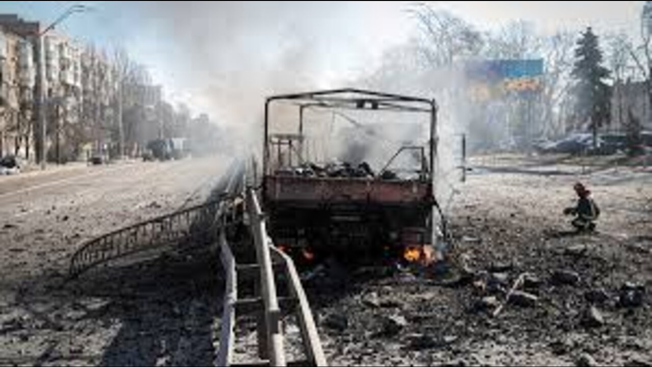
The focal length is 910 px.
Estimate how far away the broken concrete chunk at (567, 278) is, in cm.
1113.3
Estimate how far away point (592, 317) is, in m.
8.922
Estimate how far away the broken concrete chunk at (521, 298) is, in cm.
989.8
